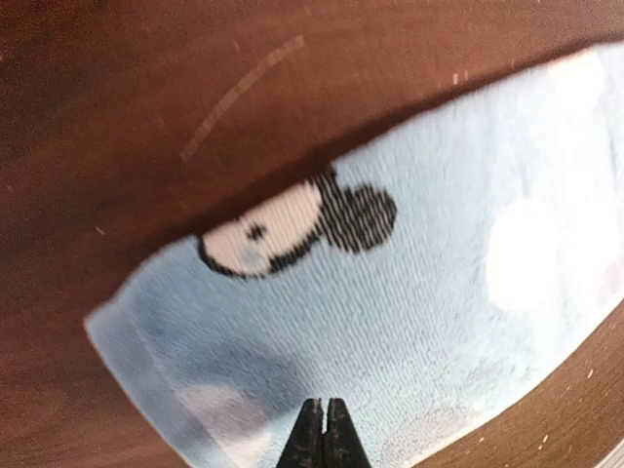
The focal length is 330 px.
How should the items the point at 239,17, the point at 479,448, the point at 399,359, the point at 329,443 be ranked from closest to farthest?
the point at 329,443
the point at 239,17
the point at 399,359
the point at 479,448

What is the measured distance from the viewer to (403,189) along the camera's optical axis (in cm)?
10.6

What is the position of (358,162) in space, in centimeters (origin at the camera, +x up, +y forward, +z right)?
(2.6, 10.3, 1.2)

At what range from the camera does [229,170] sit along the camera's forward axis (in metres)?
0.097

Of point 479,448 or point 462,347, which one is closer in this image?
point 462,347

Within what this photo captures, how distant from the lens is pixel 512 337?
123 millimetres

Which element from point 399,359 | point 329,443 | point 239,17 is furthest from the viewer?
point 399,359

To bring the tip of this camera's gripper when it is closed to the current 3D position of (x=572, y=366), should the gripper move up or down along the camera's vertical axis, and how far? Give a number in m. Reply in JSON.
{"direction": "down", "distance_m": 0.018}

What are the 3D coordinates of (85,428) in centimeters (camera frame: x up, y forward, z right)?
(-7.8, 9.9, -10.0)

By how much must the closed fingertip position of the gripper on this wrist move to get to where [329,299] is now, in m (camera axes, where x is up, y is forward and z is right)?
(0.035, 0.012, 0.002)

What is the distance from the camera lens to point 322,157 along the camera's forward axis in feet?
0.334

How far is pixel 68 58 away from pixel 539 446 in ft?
1.021

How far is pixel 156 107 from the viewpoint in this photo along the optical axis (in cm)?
9.0

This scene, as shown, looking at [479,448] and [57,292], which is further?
[479,448]

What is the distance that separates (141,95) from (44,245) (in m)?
0.063

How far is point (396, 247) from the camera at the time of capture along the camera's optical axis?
0.351 feet

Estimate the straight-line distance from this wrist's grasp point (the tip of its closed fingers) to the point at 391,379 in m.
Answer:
0.032

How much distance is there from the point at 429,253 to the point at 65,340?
13.8 centimetres

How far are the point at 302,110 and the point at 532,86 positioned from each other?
0.336 feet

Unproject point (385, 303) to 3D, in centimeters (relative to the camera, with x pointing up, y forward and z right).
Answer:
(-2.0, 10.9, 2.2)

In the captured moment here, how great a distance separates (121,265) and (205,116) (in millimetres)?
56

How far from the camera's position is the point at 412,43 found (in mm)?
101

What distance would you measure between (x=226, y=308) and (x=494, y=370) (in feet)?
0.374

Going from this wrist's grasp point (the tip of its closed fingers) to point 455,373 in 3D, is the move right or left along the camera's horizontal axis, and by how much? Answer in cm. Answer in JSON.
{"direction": "right", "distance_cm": 5.4}

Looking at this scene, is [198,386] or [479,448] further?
[479,448]

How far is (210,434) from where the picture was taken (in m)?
0.105

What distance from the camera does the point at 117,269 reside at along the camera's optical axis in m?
0.095
